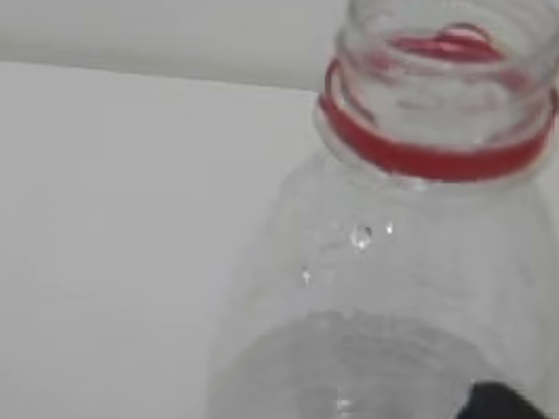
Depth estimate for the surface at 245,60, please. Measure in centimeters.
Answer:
I'd estimate 53.3 centimeters.
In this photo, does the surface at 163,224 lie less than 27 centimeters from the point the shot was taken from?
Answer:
no
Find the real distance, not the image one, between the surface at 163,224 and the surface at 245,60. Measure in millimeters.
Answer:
About 129 millimeters apart.
